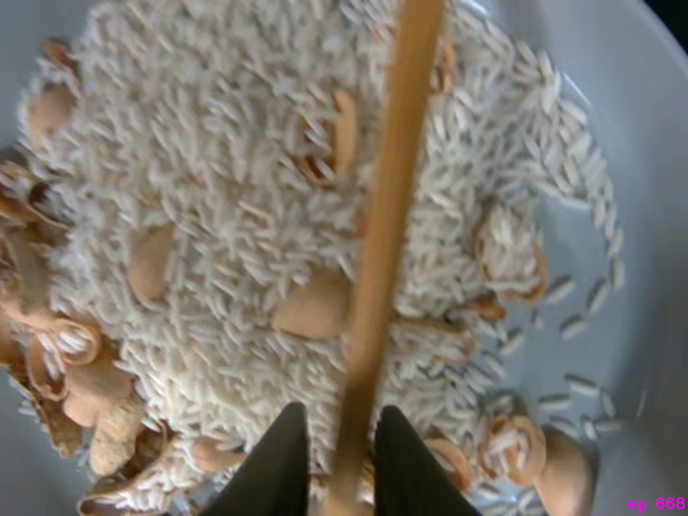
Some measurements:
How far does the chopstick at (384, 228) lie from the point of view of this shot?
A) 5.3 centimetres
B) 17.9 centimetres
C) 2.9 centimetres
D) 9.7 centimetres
D
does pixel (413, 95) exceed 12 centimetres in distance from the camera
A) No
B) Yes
A
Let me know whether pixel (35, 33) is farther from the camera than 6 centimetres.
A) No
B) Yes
B
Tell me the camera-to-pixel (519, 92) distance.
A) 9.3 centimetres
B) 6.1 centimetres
A
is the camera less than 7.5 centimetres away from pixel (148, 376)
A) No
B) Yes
A
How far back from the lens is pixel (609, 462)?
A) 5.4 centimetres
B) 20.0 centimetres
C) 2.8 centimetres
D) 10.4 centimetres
D
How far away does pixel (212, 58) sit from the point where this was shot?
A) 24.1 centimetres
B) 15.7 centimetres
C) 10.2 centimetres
C
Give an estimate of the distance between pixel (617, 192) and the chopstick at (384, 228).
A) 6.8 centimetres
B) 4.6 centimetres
B
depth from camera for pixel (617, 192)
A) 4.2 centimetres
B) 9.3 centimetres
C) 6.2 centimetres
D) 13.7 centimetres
B
